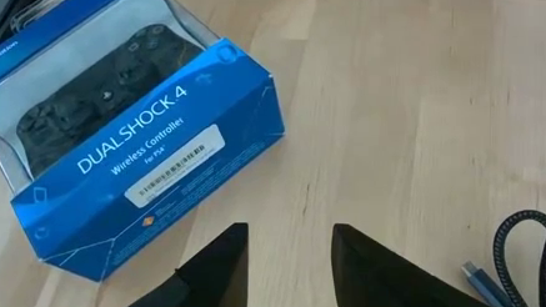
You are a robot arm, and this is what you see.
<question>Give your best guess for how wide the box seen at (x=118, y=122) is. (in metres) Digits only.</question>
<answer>0.169</answer>
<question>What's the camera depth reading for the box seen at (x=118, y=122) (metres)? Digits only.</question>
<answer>0.249</answer>
